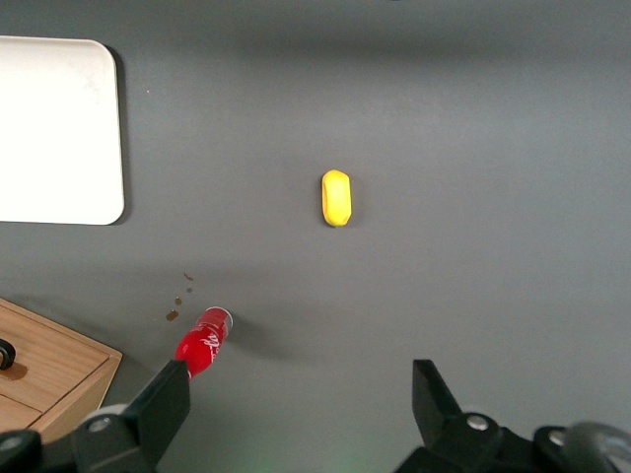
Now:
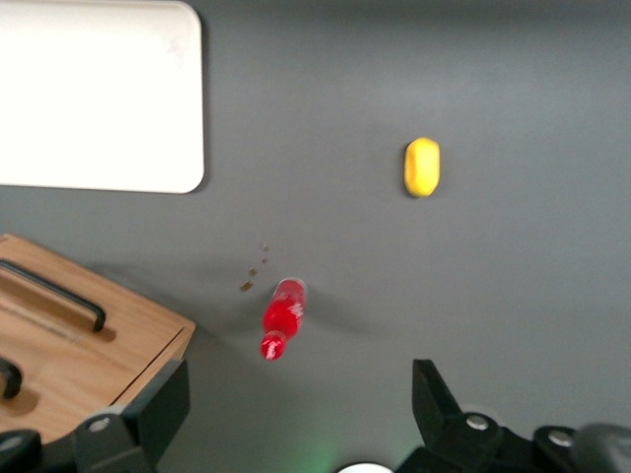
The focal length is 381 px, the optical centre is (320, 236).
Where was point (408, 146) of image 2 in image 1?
[322, 177]
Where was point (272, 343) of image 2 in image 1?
hidden
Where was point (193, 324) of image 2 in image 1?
[119, 354]
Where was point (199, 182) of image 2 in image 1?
[120, 214]
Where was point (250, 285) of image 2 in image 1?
[176, 314]
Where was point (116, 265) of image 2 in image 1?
[40, 297]
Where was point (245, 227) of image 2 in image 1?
[167, 257]
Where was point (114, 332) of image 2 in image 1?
[25, 369]
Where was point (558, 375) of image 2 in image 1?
[482, 396]
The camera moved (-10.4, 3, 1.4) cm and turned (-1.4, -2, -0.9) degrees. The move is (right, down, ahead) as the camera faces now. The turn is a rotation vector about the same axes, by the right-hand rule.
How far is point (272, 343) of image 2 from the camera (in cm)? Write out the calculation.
Same point in image 1: hidden, so can't triangulate
Estimated depth ≈ 44.4 cm
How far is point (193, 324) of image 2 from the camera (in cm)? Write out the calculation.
Same point in image 1: (119, 354)
Lens distortion: small
With the camera's turn undone = (119, 354) rotated by (1.4, 2, 0.9) degrees = (135, 339)
Disparity in x = 135 - 193 = -58 px
Pixels from centre = 135 - 320 = -185 px
Depth = (focal length · move right - pixels from centre · move ahead) / disparity = (381 · (-10.4) - (-185) · 1.4) / (-58) = (-3962.4 - (-259)) / (-58) = -3703.4 / (-58) = 63.9 cm
